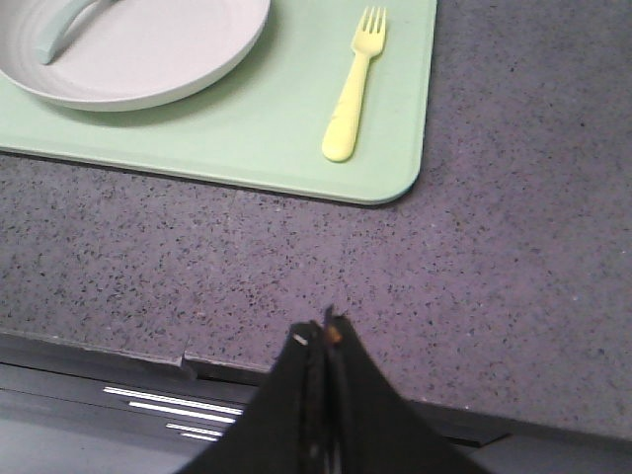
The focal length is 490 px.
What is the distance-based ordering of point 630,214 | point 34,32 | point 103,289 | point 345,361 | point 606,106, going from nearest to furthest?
point 345,361 → point 103,289 → point 630,214 → point 606,106 → point 34,32

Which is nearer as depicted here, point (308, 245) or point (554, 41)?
point (308, 245)

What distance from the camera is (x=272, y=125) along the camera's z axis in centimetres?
36.3

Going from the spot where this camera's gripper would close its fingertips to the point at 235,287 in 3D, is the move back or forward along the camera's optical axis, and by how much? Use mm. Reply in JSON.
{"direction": "forward", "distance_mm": 182}

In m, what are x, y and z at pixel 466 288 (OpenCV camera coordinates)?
(0.093, 0.038, 0.297)

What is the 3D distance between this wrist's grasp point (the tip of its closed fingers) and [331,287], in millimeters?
181

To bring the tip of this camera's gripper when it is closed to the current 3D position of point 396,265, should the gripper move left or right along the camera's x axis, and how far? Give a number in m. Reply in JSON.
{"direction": "right", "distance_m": 0.049}

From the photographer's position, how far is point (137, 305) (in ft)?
0.962

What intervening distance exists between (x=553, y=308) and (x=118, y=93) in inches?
13.38

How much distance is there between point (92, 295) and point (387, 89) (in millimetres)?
257

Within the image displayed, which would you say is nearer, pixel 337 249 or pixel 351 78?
pixel 337 249

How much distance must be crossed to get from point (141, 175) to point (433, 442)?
314 mm

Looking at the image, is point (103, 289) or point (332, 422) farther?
point (103, 289)

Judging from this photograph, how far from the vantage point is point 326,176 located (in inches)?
13.30

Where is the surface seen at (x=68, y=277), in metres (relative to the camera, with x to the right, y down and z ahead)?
(-0.151, 0.032, 0.303)

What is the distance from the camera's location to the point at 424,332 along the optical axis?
0.929ft

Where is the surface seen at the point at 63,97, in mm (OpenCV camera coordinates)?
(-173, -89, 340)

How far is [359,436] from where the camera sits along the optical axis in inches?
2.70

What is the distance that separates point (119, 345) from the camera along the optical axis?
0.281 meters

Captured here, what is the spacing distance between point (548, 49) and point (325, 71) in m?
0.184

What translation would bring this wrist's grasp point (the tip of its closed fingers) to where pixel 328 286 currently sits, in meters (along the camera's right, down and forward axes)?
(0.007, 0.006, 0.182)

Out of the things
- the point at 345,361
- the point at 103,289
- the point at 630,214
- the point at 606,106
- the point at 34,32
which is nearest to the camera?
the point at 345,361

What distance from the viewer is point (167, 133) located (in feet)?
1.178

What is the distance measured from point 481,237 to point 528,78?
0.155 m

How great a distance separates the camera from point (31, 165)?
347 millimetres

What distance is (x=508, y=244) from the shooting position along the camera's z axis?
0.311 m

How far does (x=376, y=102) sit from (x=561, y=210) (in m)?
0.151
